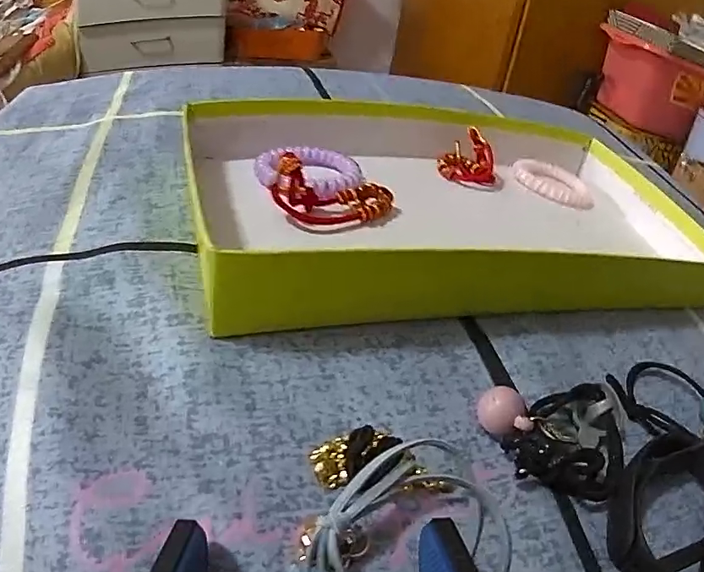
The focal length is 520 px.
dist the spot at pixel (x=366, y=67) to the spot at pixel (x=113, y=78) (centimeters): 159.4
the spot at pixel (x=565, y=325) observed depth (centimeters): 20.5
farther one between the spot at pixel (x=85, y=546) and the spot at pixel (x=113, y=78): spot at pixel (x=113, y=78)
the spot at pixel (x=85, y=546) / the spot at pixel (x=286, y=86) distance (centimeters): 36.7
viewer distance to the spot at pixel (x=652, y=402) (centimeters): 18.2
